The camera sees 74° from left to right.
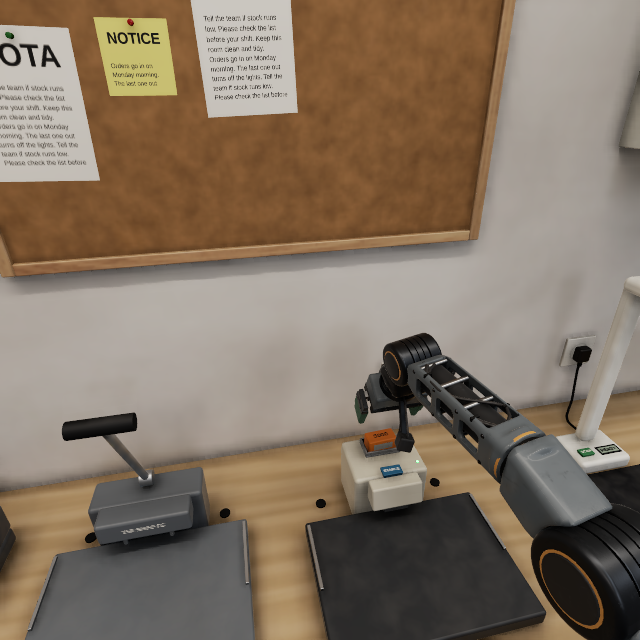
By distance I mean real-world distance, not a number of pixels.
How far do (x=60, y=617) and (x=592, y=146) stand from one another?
1.299 meters

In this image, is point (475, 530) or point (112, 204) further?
point (475, 530)

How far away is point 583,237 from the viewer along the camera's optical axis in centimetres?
97.2

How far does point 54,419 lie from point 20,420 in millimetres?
63

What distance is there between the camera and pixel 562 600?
1.300ft

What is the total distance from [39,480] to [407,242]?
3.167 ft

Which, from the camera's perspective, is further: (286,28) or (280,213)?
(280,213)

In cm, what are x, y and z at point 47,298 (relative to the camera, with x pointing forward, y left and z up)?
(78.7, 50.3, 4.0)

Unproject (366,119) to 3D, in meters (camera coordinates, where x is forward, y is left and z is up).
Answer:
(0.750, -0.082, 0.352)

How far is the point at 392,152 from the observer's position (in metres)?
0.785

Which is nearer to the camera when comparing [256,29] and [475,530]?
[256,29]

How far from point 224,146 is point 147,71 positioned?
0.151 m

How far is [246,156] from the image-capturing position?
0.736 metres

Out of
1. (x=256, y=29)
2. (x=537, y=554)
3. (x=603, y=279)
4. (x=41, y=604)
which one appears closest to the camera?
(x=537, y=554)

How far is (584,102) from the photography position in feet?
2.728

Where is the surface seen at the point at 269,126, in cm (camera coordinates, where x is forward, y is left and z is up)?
(72.3, 8.6, 32.8)

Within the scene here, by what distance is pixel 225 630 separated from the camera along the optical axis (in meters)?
0.667

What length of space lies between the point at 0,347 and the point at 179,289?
13.83 inches

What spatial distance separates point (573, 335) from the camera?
1.100m

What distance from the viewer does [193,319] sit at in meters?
0.865

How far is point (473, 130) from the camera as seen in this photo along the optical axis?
2.616 feet

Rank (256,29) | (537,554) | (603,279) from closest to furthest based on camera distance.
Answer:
1. (537,554)
2. (256,29)
3. (603,279)

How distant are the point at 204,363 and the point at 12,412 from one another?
39.6 centimetres
